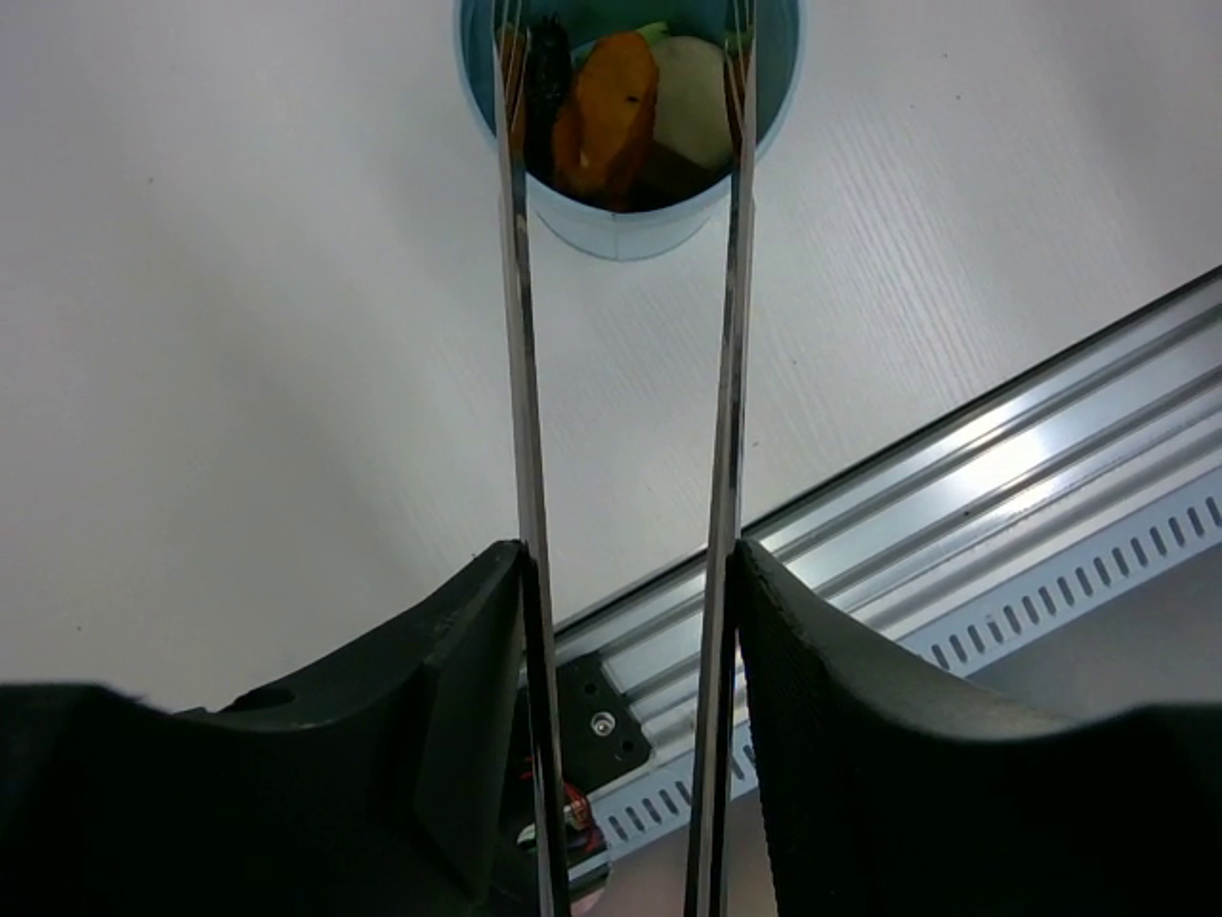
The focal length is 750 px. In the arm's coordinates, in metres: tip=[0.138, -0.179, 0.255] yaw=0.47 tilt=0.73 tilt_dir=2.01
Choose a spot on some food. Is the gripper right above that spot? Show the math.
Food: pixel (604, 125)
Going straight down, the gripper lands at: (620, 429)
Gap right in the image ≈ -0.006 m
Gap up in the image ≈ 0.123 m
Image right, in the arm's axes = (cos(yaw), sin(yaw)) = (cos(0.47), sin(0.47)) = (0.892, 0.453)
Image up, in the arm's axes = (-sin(yaw), cos(yaw)) = (-0.453, 0.892)
Move = gap right · image right + gap up · image up = -0.006 · (0.892, 0.453) + 0.123 · (-0.453, 0.892) = (-0.061, 0.107) m
Target = tip + move = (0.138, -0.179) + (-0.061, 0.107) = (0.077, -0.072) m
Length of the move = √((-0.061)² + 0.107²) = 0.123 m
Lined up (within 0.02 m)? 0.123 ≥ 0.02, so no
